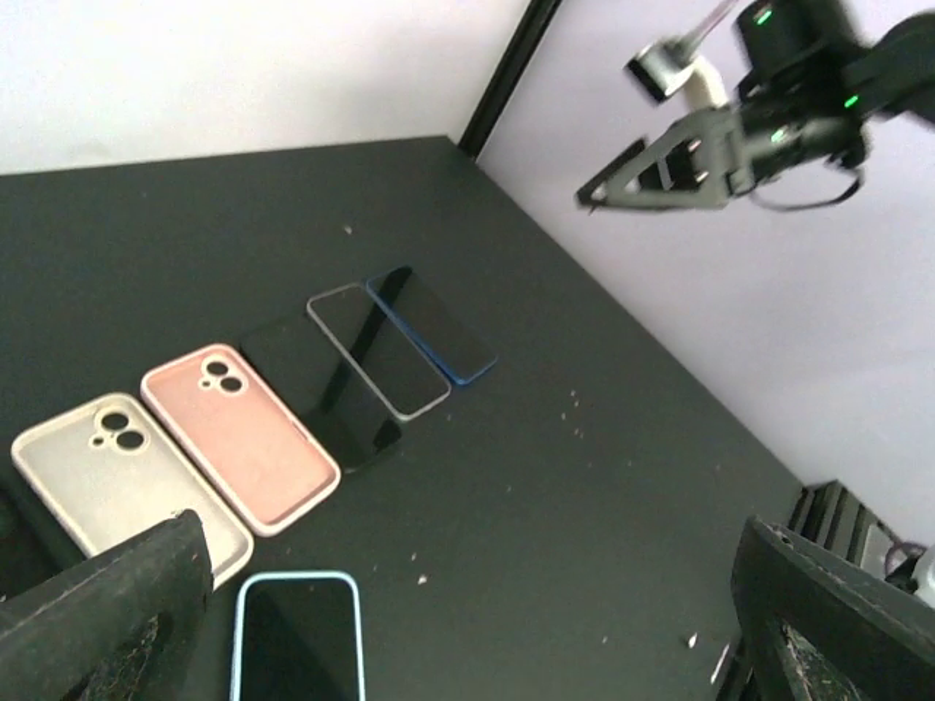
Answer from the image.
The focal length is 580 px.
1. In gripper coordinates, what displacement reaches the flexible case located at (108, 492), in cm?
23 centimetres to the left / 16 centimetres down / 21 centimetres forward
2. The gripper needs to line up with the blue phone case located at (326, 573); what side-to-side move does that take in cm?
10 centimetres to the left
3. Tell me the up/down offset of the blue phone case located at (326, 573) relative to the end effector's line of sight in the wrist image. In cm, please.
23 centimetres down
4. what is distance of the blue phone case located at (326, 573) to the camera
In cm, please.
38 centimetres
